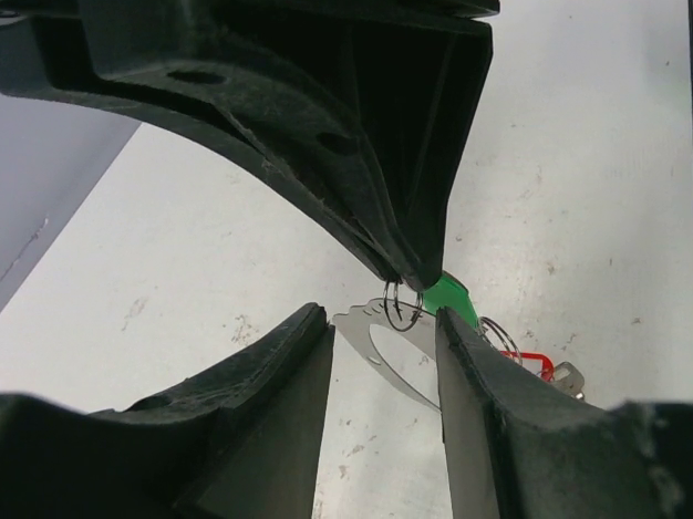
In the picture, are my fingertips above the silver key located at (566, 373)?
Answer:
Yes.
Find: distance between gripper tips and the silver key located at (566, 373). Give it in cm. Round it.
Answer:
21 centimetres.
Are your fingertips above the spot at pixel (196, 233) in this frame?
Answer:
No.
